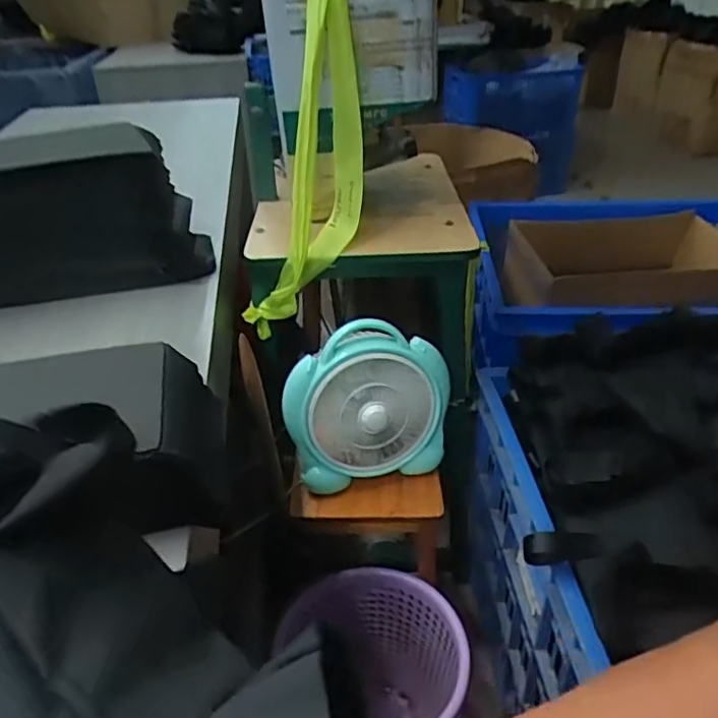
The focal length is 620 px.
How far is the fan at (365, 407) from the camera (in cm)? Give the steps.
Edges: (346, 323), (345, 489)
Physical size ≈ 24.1 cm
Size in the image = √((346 − 345)² + (489 − 323)²) = 166 px
Distance from the camera = focal length × physical size / size in the image = 620 × 24.1 / 166 = 90.0 cm
